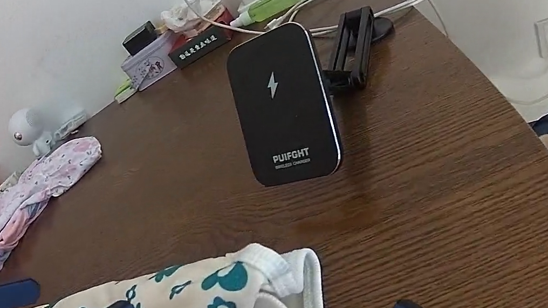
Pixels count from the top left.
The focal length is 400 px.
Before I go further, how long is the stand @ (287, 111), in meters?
0.090 meters
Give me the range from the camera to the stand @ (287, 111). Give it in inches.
8.9 inches
